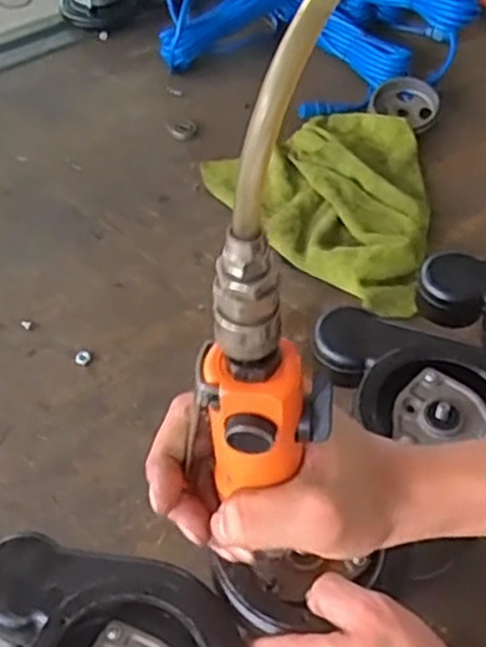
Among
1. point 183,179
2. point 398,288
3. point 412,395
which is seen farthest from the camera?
point 183,179

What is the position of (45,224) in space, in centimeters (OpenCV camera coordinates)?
(-23.7, -11.9, 88.9)

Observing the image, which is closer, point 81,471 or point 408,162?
point 81,471

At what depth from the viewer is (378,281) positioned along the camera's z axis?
2.568 ft

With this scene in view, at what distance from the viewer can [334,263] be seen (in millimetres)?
802

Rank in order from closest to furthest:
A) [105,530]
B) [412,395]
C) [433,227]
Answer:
[412,395]
[105,530]
[433,227]

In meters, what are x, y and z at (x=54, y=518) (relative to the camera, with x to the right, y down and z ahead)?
(-0.162, 0.167, 0.650)

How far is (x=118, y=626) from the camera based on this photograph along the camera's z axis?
431mm

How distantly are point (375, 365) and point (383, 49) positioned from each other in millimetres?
674

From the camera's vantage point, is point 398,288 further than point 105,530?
Yes

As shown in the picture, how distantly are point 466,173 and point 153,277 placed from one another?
0.432 m

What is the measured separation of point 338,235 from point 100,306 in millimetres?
287

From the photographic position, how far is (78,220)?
0.891m

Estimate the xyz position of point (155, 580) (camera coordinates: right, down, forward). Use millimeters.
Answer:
(-49, 145, 431)

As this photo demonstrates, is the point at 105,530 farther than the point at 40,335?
No

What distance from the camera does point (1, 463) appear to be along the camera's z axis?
0.684 metres

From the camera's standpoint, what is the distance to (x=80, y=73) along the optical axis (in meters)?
1.129

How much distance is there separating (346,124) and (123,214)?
0.326 m

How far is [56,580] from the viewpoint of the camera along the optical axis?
42.8 cm

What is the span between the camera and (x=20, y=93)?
1.098 metres

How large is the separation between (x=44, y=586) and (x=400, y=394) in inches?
10.09

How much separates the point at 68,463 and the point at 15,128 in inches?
21.50

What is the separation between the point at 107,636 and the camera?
1.402ft
